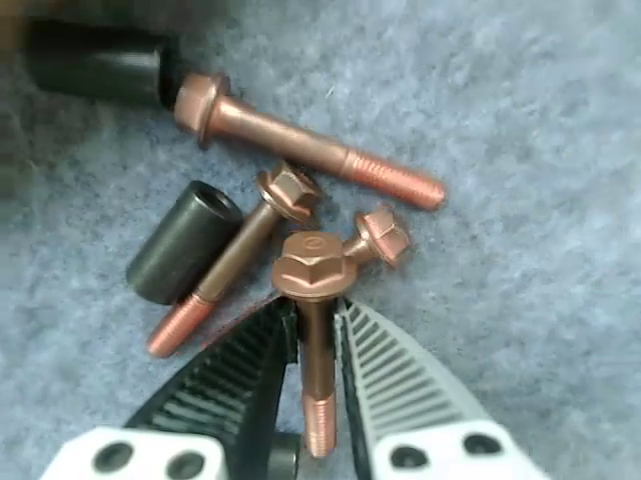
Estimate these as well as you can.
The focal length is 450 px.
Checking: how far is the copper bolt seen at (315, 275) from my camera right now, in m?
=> 0.110
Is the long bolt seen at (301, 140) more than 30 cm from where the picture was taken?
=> no
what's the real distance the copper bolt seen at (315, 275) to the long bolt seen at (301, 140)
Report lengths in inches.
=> 1.6
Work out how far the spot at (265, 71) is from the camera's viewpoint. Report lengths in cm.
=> 13.4
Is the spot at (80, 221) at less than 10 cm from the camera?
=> no
